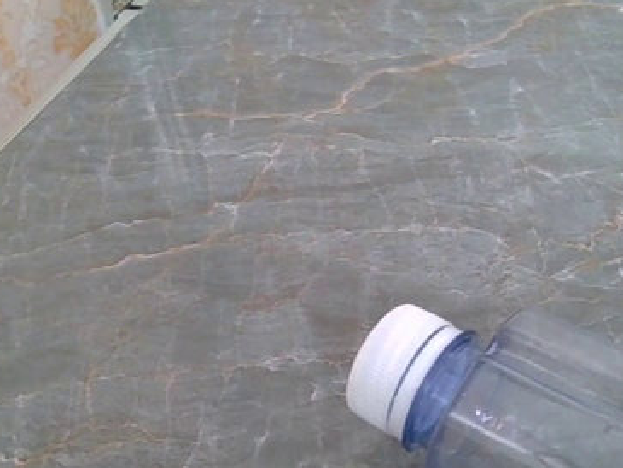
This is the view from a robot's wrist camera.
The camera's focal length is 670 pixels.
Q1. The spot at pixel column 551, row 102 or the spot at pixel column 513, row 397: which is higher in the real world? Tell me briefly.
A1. It's the spot at pixel column 513, row 397.

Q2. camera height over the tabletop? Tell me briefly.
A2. It's 167mm up.

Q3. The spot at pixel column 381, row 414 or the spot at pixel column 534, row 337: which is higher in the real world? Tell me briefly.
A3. The spot at pixel column 534, row 337 is higher.

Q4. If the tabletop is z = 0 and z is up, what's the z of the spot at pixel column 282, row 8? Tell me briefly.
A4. It's 0mm up.

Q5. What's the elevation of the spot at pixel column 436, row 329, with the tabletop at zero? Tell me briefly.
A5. It's 43mm up.

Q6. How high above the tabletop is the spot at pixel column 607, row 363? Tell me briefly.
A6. It's 51mm up.

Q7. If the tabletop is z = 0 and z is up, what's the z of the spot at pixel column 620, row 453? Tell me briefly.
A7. Its height is 49mm.

